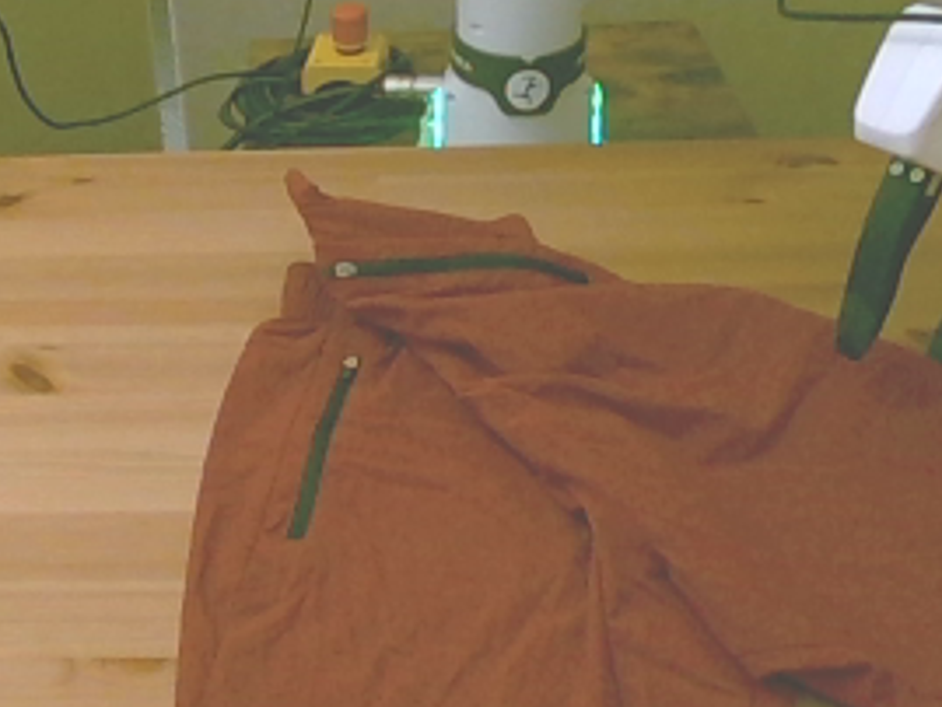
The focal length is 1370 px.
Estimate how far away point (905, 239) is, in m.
0.67
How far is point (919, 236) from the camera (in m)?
0.67
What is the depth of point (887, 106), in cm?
64.2
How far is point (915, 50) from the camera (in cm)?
64.0
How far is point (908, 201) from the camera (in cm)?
66.7
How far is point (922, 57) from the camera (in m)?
0.64
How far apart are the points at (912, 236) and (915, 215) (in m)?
0.01
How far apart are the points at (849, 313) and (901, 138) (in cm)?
10.0
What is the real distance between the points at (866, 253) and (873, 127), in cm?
7.0
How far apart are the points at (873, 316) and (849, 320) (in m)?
0.01
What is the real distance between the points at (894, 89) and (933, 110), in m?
0.02
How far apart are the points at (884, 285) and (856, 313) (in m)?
0.02
